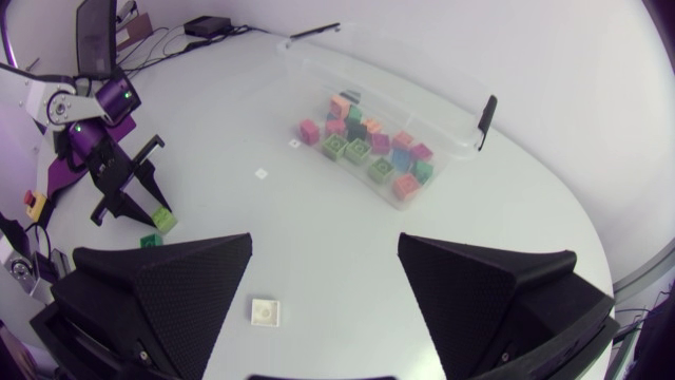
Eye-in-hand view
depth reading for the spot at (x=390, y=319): 259 mm
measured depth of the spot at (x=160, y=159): 385 mm
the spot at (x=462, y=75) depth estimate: 299 mm
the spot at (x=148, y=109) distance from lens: 480 mm
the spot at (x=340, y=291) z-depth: 280 mm
